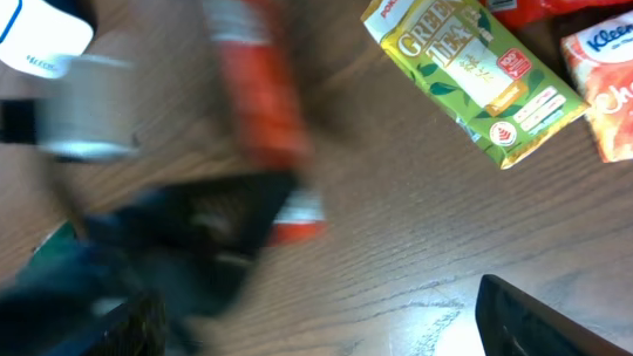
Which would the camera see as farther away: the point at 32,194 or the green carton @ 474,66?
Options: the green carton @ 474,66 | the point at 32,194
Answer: the point at 32,194
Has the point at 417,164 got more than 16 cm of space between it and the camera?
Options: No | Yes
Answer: Yes
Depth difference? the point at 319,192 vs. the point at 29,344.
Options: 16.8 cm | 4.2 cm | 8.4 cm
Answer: 16.8 cm
